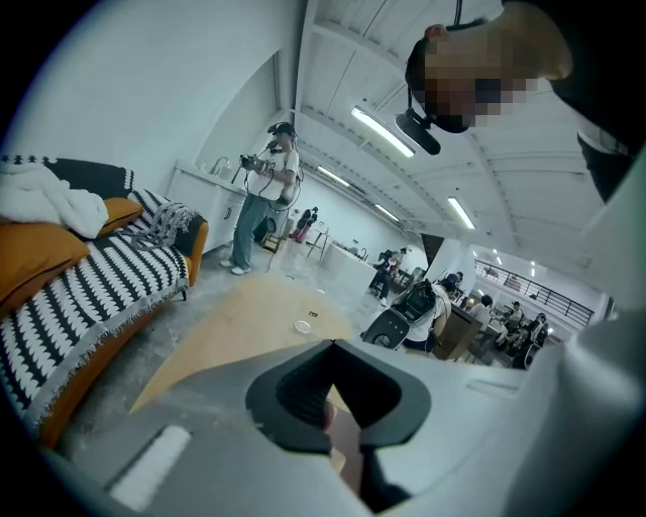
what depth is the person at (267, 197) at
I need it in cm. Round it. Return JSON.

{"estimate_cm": 123}

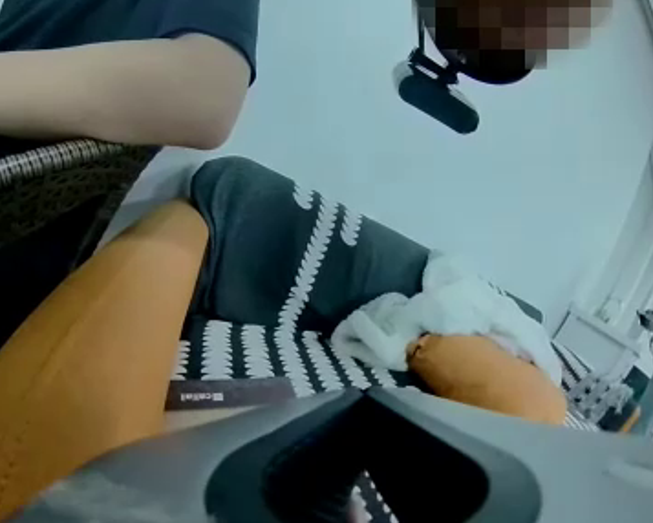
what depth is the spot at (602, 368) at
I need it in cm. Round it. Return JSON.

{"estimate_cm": 101}

